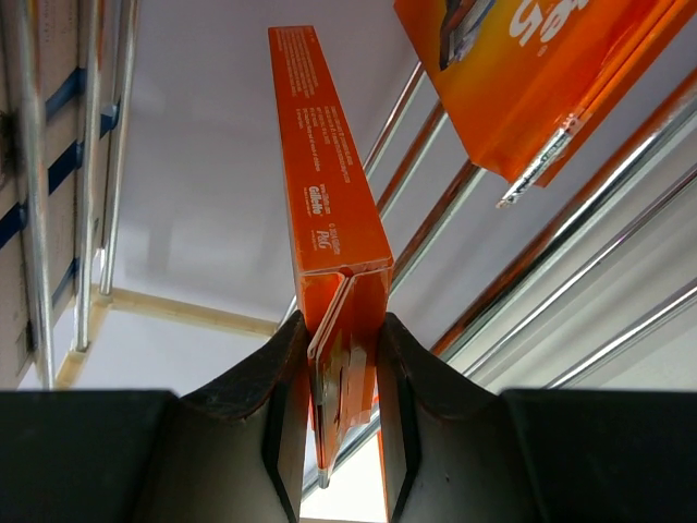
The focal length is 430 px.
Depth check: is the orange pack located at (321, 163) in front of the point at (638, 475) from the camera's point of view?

no

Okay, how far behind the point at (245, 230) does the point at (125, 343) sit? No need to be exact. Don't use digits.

one hundred four millimetres

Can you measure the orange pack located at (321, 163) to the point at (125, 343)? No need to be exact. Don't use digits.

four hundred seventeen millimetres

